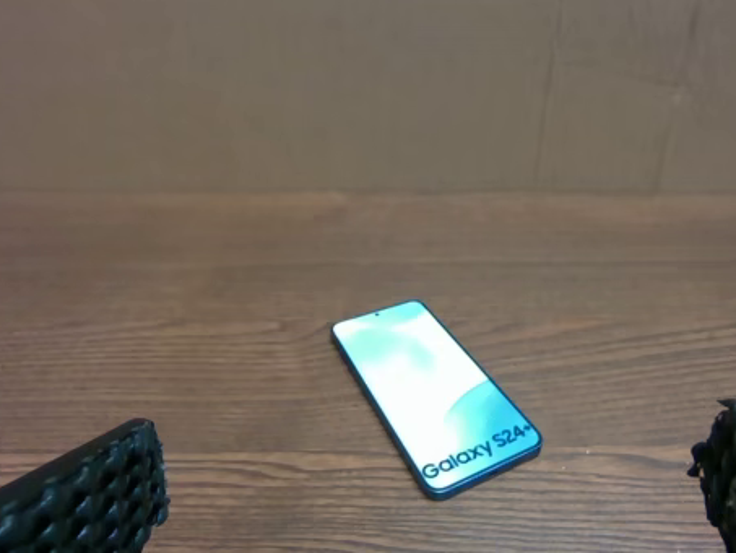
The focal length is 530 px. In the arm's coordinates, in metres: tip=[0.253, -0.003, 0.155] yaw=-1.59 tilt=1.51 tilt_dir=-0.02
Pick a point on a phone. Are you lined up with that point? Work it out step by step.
Phone: at (436, 396)
Where the gripper would land if lowered vertically: below the image
Offset right in the image ≈ 0.017 m
Offset up in the image ≈ 0.176 m
Image right, in the arm's axes = (cos(yaw), sin(yaw)) = (cos(-1.59), sin(-1.59)) = (-0.019, -1.000)
Image up, in the arm's axes = (-sin(yaw), cos(yaw)) = (1.000, -0.019)
Move = offset right × image right + offset up × image up = 0.017 × (-0.019, -1.000) + 0.176 × (1.000, -0.019) = (0.176, -0.020) m
Target = tip + move = (0.253, -0.003) + (0.176, -0.020) = (0.429, -0.023) m
Distance to move = √(0.176² + (-0.020)²) = 0.177 m
Lined up (within 0.02 m)? 0.177 ≥ 0.02, so no
